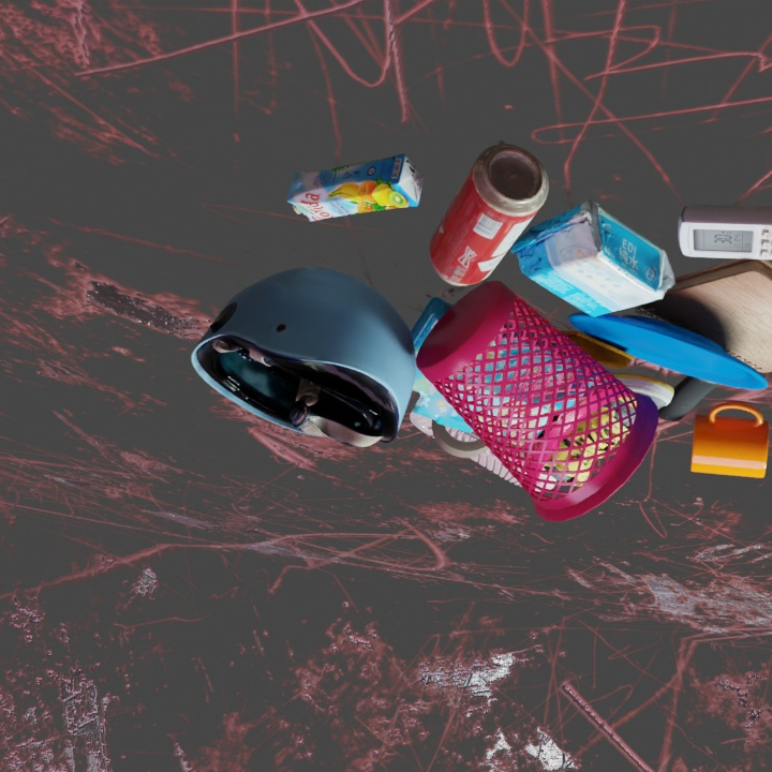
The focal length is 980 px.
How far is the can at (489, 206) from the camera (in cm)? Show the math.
Edge pixels: (529, 152), (443, 281)
Real size parallel to the image plane ~ 13.9 cm
Size in pixels = sqrt((529 - 443)**2 + (281 - 152)**2) = 155 px
Distance from the camera = focal length * real size / size in pixels = 980 * 13.9 / 155 = 87.9 cm
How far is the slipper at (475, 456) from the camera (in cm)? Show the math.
Edge pixels: (409, 414), (520, 486)
Real size parallel to the image plane ~ 19.5 cm
Size in pixels = sqrt((520 - 409)**2 + (486 - 414)**2) = 132 px
Distance from the camera = focal length * real size / size in pixels = 980 * 19.5 / 132 = 144.8 cm
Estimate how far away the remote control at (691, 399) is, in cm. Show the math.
Edge pixels: (662, 419), (703, 380)
Real size parallel to the image plane ~ 7.2 cm
Size in pixels = sqrt((703 - 662)**2 + (419 - 380)**2) = 57 px
Distance from the camera = focal length * real size / size in pixels = 980 * 7.2 / 57 = 123.8 cm
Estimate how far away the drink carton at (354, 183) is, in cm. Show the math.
Edge pixels: (286, 199), (421, 180)
Real size parallel to the image plane ~ 12.3 cm
Size in pixels = sqrt((421 - 286)**2 + (199 - 180)**2) = 136 px
Distance from the camera = focal length * real size / size in pixels = 980 * 12.3 / 136 = 88.6 cm
